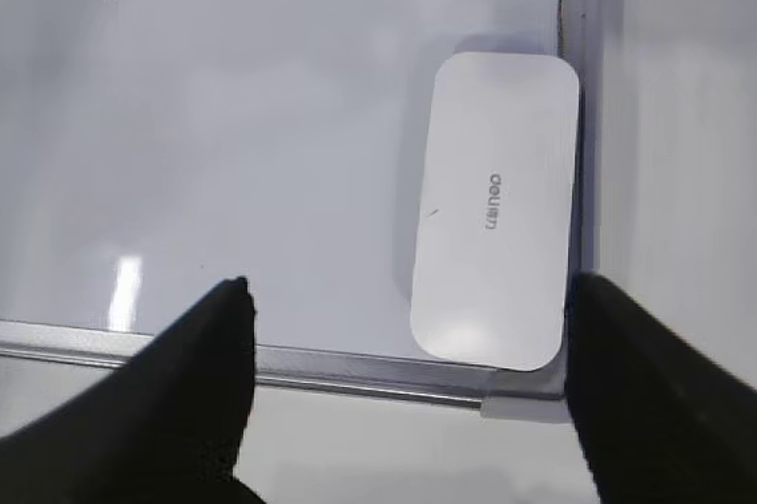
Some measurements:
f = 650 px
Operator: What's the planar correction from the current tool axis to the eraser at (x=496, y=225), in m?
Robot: right 0.040, then down 0.056
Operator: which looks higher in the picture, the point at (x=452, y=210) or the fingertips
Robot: the point at (x=452, y=210)
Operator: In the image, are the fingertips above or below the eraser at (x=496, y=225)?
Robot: below
